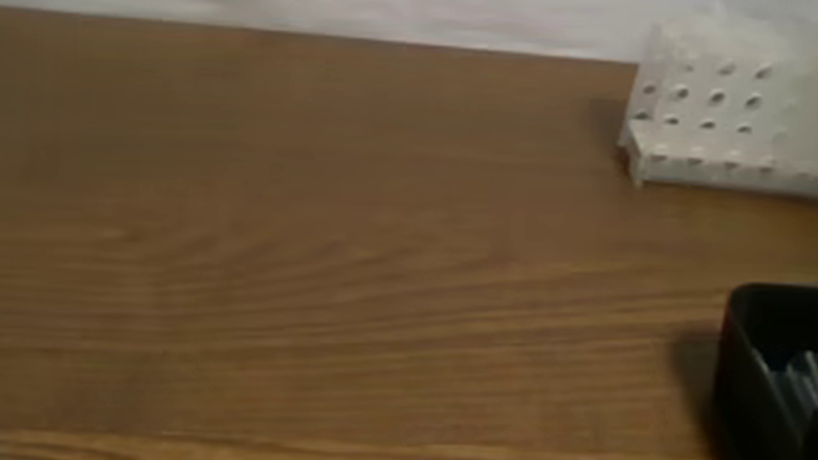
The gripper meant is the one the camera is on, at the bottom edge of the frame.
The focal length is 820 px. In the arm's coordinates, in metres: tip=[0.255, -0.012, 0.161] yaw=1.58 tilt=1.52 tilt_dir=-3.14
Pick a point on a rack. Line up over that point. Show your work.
Rack: at (788, 118)
Spot straight below the gripper: below the image
Gap right in the image ≈ 0.232 m
Gap up in the image ≈ 0.357 m
Image right, in the arm's axes = (cos(yaw), sin(yaw)) = (cos(1.58), sin(1.58)) = (-0.009, 1.000)
Image up, in the arm's axes = (-sin(yaw), cos(yaw)) = (-1.000, -0.009)
Move = gap right × image right + gap up × image up = 0.232 × (-0.009, 1.000) + 0.357 × (-1.000, -0.009) = (-0.359, 0.229) m
Target = tip + move = (0.255, -0.012) + (-0.359, 0.229) = (-0.104, 0.217) m
Distance to move = √((-0.359)² + 0.229²) = 0.426 m
Lined up already (within 0.02 m)? 0.426 ≥ 0.02, so no
